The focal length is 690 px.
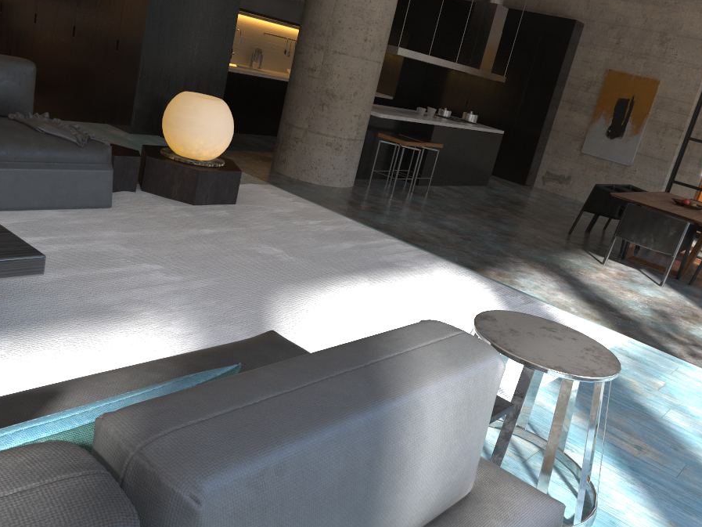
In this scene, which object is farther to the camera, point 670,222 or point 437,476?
point 670,222

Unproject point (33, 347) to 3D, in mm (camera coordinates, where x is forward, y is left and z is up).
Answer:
(2298, 1045, -275)

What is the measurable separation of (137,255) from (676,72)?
35.6ft

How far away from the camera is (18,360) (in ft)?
7.21

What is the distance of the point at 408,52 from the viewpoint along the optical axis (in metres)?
9.04

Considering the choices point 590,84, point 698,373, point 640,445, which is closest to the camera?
point 640,445

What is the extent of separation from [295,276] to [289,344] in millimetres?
1715

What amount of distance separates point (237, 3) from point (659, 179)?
827cm

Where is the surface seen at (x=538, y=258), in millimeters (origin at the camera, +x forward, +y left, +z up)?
(7400, -2009, 50)

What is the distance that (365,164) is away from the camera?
371 inches

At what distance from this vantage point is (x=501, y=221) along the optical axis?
8910 mm

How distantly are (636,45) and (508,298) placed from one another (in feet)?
31.3

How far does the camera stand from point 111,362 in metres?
2.32

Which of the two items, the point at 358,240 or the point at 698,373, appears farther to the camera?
the point at 358,240

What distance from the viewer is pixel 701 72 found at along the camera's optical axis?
11.2 m

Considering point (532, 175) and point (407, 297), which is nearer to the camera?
point (407, 297)

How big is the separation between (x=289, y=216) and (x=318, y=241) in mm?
506

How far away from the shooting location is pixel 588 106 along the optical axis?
12.4 metres

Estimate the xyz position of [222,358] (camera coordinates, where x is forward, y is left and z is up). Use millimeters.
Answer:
(1707, 314, -232)

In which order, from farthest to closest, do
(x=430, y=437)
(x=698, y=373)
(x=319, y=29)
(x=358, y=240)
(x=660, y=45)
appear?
(x=660, y=45) > (x=319, y=29) > (x=358, y=240) > (x=698, y=373) > (x=430, y=437)

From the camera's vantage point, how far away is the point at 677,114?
1152 cm

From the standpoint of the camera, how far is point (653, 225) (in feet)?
25.0

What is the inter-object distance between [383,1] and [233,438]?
25.5 feet
